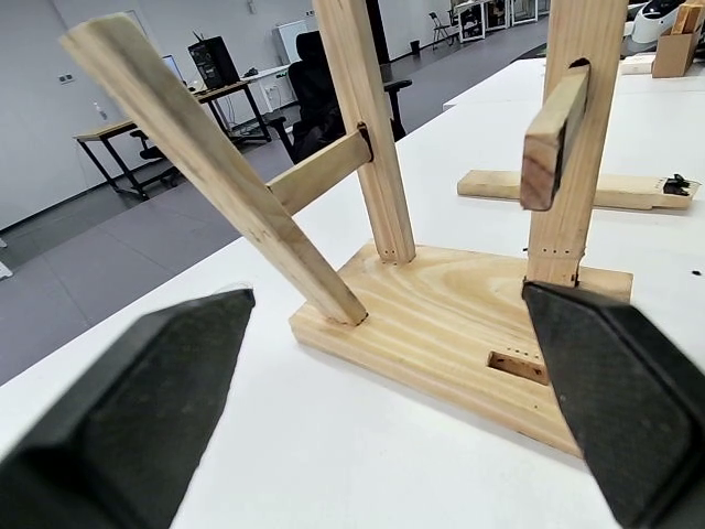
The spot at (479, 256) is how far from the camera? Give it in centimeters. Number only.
29
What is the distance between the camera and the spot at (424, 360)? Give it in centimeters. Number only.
22
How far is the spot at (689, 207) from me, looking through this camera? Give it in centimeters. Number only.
30
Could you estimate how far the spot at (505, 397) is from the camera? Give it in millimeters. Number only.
186
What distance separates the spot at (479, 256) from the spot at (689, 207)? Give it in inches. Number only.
8
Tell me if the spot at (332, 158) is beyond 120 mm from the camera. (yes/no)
yes
